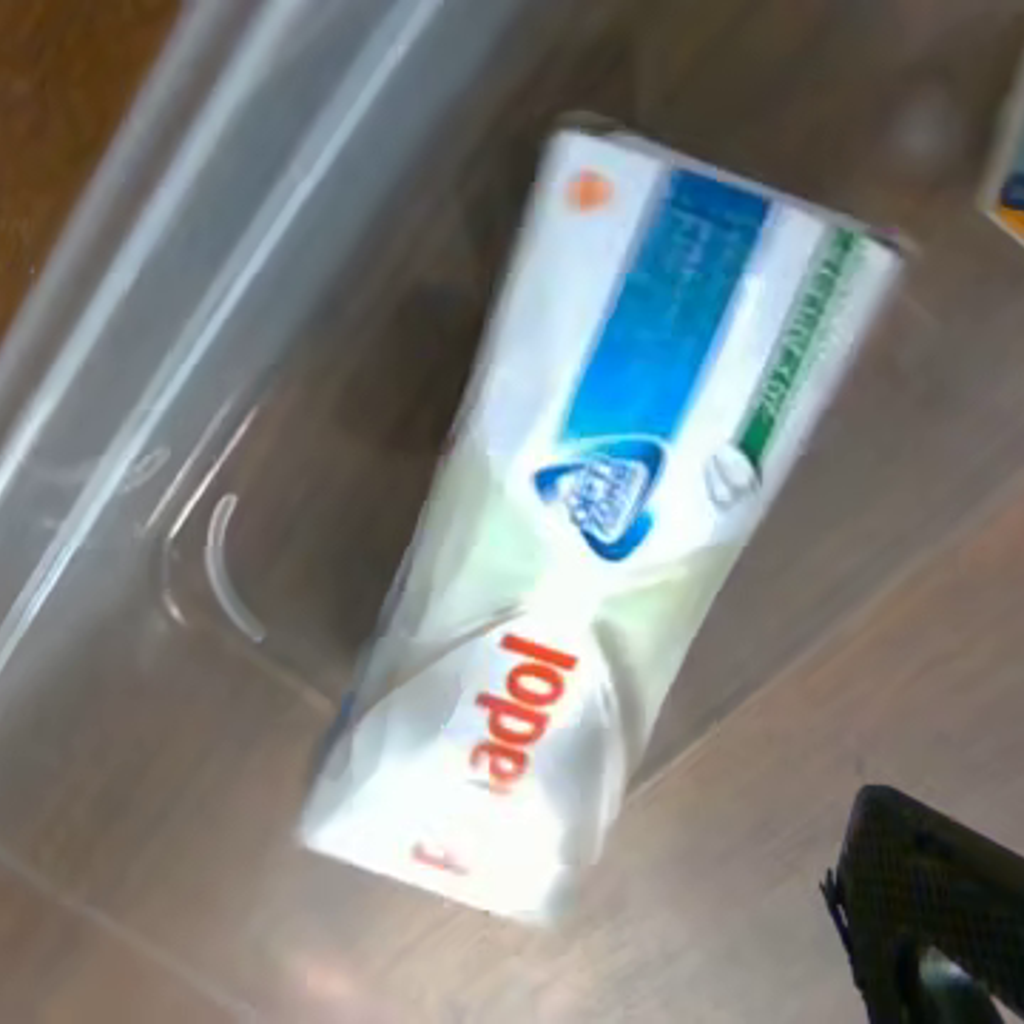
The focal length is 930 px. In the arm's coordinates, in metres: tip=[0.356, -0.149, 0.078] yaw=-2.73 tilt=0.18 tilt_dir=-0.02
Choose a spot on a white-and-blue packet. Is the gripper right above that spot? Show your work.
White-and-blue packet: pixel (584, 615)
Going straight down, the gripper lands at: (448, 624)
Offset right in the image ≈ 0.020 m
Offset up in the image ≈ 0.003 m
Image right, in the arm's axes = (cos(yaw), sin(yaw)) = (cos(-2.73), sin(-2.73)) = (-0.916, -0.400)
Image up, in the arm's axes = (-sin(yaw), cos(yaw)) = (0.400, -0.916)
Move = offset right × image right + offset up × image up = 0.020 × (-0.916, -0.400) + 0.003 × (0.400, -0.916) = (-0.017, -0.011) m
Target = tip + move = (0.356, -0.149) + (-0.017, -0.011) = (0.339, -0.160) m
Distance to move = √((-0.017)² + (-0.011)²) = 0.02025 m
Lined up (within 0.02 m)? 0.02025 ≥ 0.02, so no
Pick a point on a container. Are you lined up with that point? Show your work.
Container: pixel (44, 499)
Going straight down, the gripper lands at: (448, 624)
Offset right in the image ≈ -0.088 m
Offset up in the image ≈ -0.001 m
Image right, in the arm's axes = (cos(yaw), sin(yaw)) = (cos(-2.73), sin(-2.73)) = (-0.916, -0.400)
Image up, in the arm's axes = (-sin(yaw), cos(yaw)) = (0.400, -0.916)
Move = offset right × image right + offset up × image up = -0.088 × (-0.916, -0.400) + (-0.001) × (0.400, -0.916) = (0.080, 0.036) m
Target = tip + move = (0.356, -0.149) + (0.080, 0.036) = (0.436, -0.113) m
Distance to move = √(0.080² + 0.036²) = 0.088 m
Lined up (within 0.02 m)? 0.088 ≥ 0.02, so no
